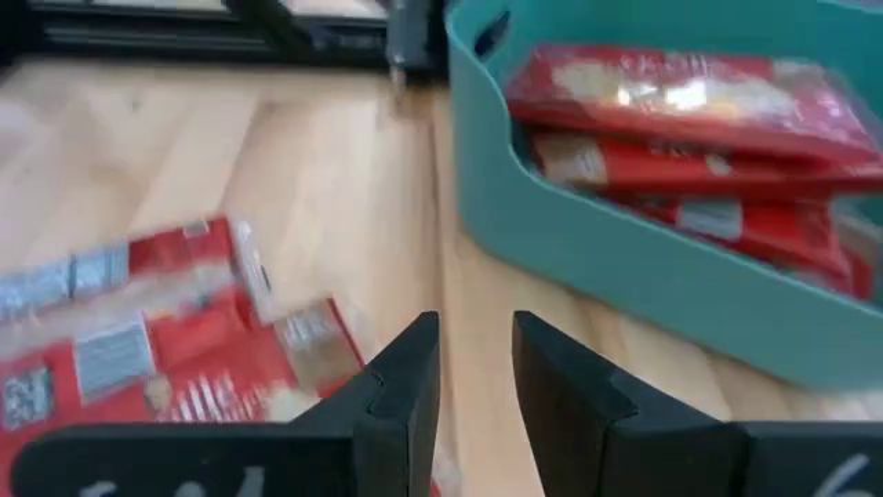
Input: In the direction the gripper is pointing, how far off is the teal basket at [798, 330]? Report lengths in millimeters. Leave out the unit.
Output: 68
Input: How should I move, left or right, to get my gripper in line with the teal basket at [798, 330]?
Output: right
